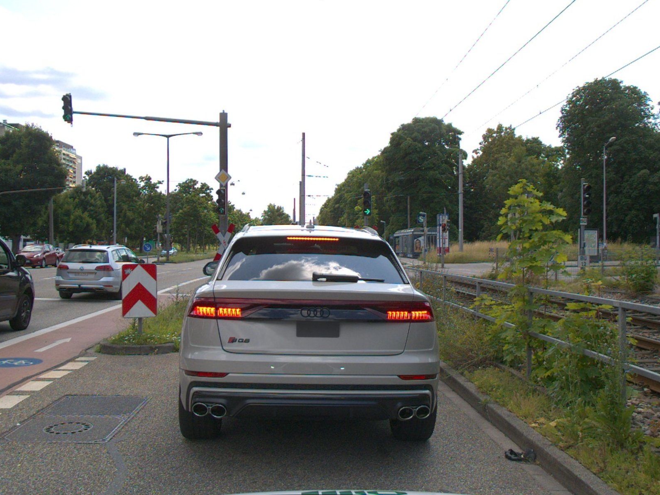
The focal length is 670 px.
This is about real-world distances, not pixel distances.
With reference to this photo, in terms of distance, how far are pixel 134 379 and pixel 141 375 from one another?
305mm

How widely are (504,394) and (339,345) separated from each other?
2.50 metres

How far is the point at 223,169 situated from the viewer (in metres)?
22.1

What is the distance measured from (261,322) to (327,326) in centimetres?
45

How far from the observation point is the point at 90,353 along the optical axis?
30.8 feet

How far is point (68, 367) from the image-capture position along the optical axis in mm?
9080

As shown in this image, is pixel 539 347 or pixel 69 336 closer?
pixel 539 347

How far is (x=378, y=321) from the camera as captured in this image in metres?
4.58

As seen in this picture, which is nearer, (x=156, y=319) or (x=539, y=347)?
(x=539, y=347)

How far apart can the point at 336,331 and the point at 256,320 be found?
1.82 feet

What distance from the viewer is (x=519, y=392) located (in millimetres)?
6308

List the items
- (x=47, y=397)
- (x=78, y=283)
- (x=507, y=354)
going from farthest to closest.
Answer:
(x=78, y=283)
(x=507, y=354)
(x=47, y=397)

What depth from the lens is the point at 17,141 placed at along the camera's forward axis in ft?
199

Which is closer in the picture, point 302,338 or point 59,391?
point 302,338

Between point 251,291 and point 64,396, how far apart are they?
315cm

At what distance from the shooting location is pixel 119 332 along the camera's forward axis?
11.6m

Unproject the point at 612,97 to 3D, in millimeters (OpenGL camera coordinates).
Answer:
(29557, 14935, -70058)

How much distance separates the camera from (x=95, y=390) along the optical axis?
6763 mm

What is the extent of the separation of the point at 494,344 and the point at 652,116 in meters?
74.8

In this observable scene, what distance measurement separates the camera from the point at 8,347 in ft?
31.9

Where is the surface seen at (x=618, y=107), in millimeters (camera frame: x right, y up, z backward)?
(29507, 13732, -68684)

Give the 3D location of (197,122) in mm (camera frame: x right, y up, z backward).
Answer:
(-4420, 3968, -22120)

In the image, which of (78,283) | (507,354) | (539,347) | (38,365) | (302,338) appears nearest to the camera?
(302,338)
